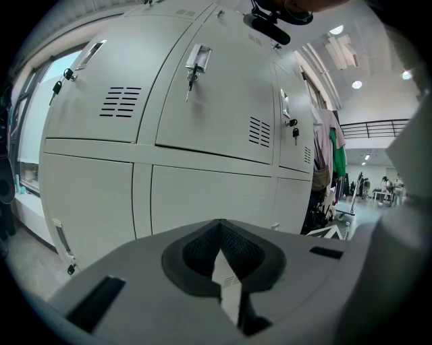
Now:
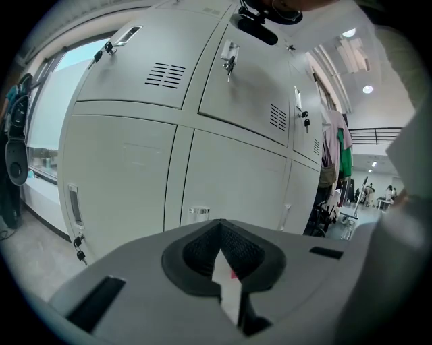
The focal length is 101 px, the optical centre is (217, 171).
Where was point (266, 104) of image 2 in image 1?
[244, 118]
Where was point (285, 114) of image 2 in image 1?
[269, 126]
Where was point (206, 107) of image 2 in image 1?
[165, 136]
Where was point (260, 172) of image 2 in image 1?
[238, 201]
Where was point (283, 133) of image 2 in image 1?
[266, 150]
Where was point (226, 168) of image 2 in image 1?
[195, 203]
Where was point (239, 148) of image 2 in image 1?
[209, 179]
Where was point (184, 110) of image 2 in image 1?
[140, 143]
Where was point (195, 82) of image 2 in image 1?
[151, 105]
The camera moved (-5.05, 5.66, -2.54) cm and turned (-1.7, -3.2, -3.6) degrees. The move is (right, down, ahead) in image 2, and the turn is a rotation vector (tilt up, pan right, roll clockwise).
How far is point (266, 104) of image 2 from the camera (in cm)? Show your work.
In image 1: (244, 118)
Lens distortion: too large to triangulate
Depth by eye ≈ 22.0 cm
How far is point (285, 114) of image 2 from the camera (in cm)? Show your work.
In image 1: (269, 126)
Lens distortion: too large to triangulate
Depth by eye ≈ 25.0 cm
